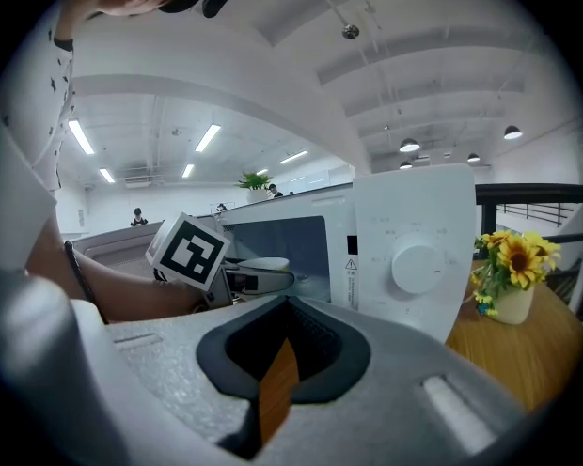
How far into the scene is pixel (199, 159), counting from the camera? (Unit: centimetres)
405.9 centimetres.
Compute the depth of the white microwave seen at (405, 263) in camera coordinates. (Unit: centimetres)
8.5 centimetres.
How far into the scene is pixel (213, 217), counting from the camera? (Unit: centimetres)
33.3 centimetres.
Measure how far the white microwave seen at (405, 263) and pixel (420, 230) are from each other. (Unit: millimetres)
26 millimetres.
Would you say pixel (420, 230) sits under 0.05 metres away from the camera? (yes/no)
No.
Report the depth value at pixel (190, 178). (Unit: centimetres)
472.9 centimetres.
